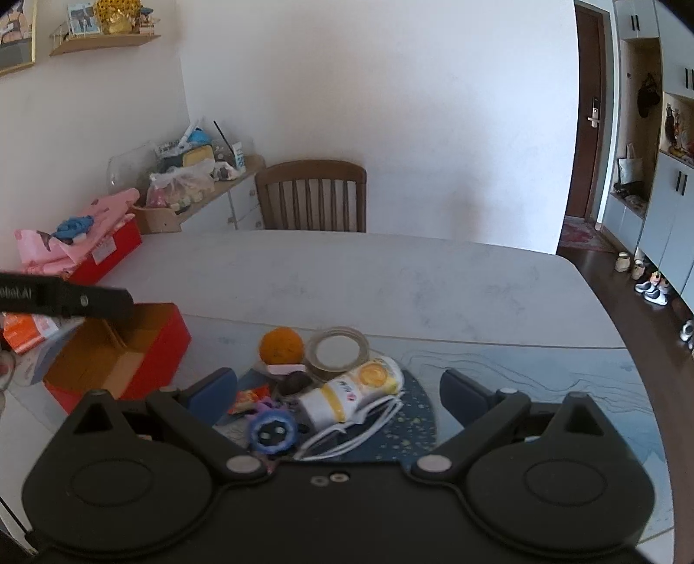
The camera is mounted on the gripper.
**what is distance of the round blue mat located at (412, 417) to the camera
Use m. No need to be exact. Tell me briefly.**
Roughly 0.32 m from the viewpoint.

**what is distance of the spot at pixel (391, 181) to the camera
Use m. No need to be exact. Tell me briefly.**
Roughly 1.22 m from the viewpoint.

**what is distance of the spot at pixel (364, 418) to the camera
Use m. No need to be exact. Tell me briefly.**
Roughly 0.30 m from the viewpoint.

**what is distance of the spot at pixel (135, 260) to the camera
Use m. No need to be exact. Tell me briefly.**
Roughly 0.69 m from the viewpoint.

